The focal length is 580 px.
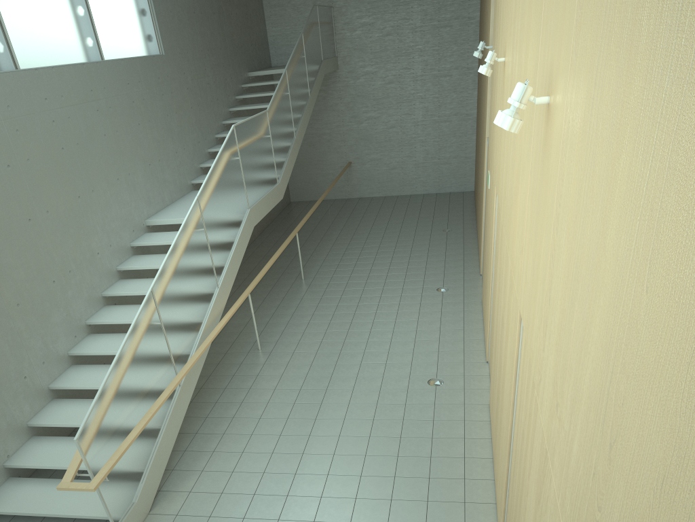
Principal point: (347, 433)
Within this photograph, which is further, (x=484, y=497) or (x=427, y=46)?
(x=427, y=46)

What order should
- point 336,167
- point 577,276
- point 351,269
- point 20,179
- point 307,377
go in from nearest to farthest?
point 577,276, point 20,179, point 307,377, point 351,269, point 336,167

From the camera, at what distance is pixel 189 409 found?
6.81m

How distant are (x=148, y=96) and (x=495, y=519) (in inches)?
298

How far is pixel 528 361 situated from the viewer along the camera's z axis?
318 centimetres

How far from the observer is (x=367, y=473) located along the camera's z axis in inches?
217

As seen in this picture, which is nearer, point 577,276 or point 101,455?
point 577,276

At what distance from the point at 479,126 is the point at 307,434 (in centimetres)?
839

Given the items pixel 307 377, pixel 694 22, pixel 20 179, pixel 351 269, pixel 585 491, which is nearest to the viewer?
pixel 694 22

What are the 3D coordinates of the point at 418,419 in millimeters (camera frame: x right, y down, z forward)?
(763, -159, 6201)

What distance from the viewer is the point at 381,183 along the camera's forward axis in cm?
1448

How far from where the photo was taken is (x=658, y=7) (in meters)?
1.08

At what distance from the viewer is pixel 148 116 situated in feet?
26.7

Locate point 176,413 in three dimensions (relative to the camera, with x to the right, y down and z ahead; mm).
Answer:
(-1731, -204, 5823)

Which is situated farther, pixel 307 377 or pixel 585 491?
pixel 307 377

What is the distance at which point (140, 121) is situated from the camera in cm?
795

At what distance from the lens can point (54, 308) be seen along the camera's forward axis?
6319 mm

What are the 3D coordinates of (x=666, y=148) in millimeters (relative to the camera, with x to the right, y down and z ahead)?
(564, -505, 1021)

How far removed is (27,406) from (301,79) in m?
7.76

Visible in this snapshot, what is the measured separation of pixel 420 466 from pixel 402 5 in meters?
11.7

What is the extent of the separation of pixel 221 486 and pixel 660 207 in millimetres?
4935

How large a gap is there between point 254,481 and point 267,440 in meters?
0.69

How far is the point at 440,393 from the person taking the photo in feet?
21.6
